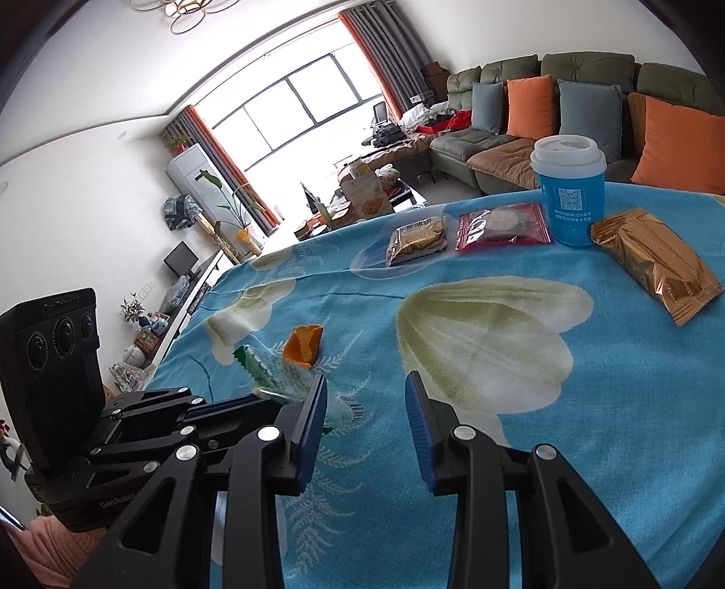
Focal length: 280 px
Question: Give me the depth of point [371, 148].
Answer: 282.0 cm

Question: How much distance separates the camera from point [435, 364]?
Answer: 16.7 cm

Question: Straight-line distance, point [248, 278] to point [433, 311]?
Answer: 35.4 cm

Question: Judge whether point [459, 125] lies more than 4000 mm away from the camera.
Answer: no

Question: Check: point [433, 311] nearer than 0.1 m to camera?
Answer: no

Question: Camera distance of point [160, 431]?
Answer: 12.6 cm

